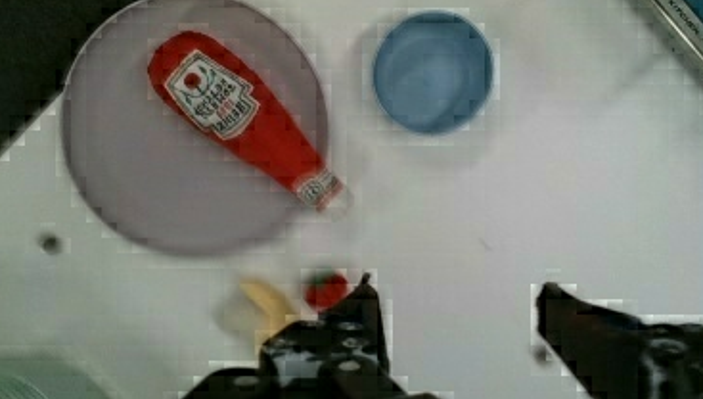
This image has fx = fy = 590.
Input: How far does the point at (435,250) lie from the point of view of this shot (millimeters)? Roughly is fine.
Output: Close to 564mm.
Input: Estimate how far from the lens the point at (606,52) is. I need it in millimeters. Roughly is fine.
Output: Roughly 570mm.
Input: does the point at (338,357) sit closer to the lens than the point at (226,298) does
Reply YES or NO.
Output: YES
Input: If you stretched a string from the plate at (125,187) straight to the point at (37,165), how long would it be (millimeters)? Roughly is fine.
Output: approx 80mm
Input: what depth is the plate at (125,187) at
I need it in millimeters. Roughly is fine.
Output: Close to 543mm.
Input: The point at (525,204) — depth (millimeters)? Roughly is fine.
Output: About 573mm.
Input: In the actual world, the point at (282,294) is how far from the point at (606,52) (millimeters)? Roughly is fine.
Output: Approximately 386mm.
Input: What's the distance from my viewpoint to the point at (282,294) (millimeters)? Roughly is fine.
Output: It's 558mm away.
